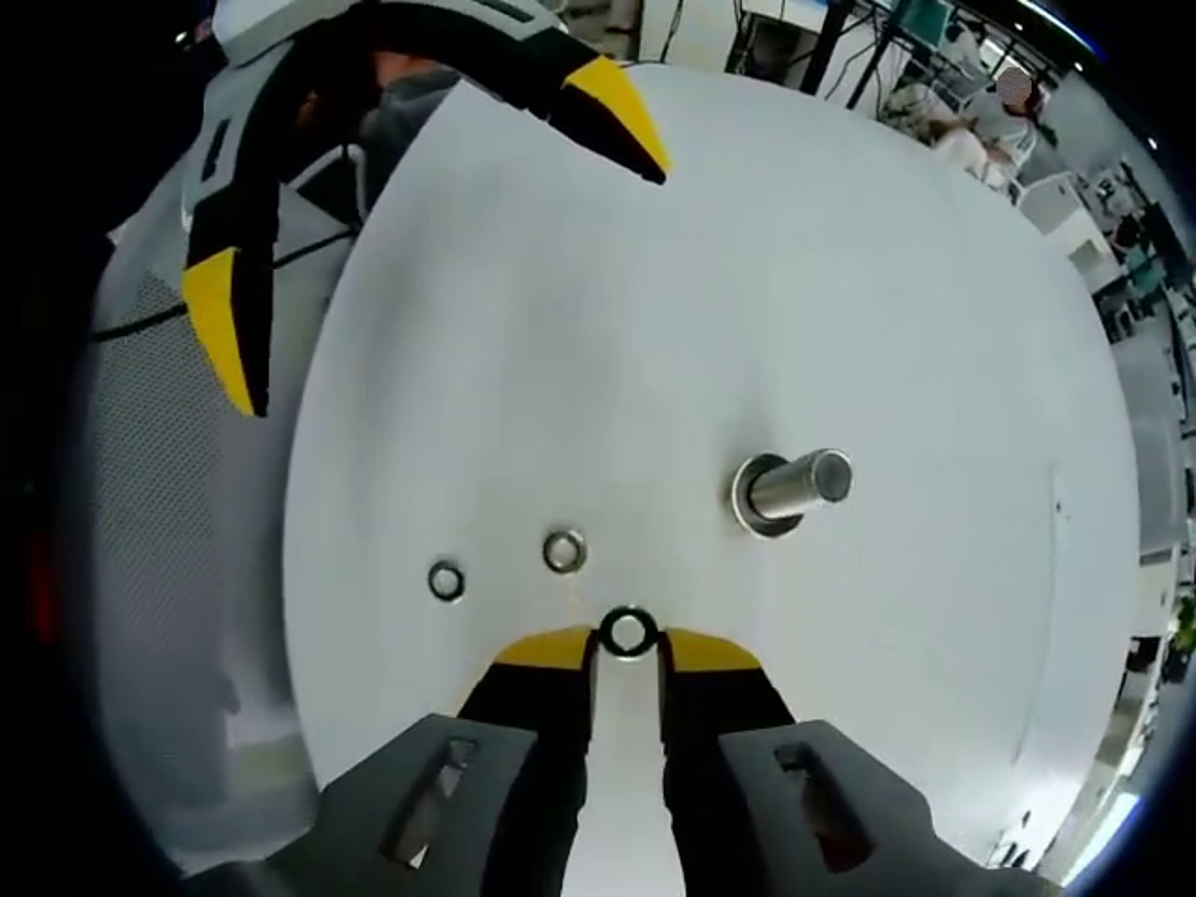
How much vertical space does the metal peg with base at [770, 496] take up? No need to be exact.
7 cm
